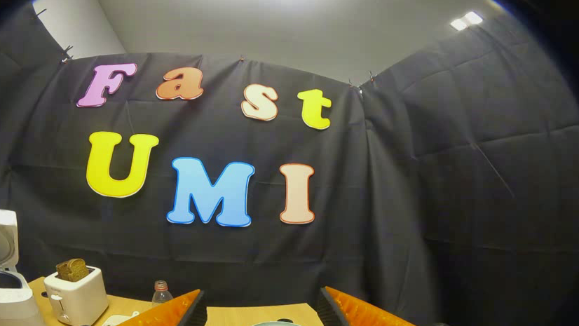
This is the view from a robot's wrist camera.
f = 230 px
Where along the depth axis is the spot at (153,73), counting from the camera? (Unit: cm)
91.4 centimeters
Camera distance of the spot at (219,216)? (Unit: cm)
86.4 centimeters
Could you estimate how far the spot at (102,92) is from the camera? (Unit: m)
0.771 meters
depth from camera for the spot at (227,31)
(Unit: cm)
204.2 centimeters
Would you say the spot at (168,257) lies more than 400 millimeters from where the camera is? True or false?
True
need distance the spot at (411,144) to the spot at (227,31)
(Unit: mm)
2262 millimeters
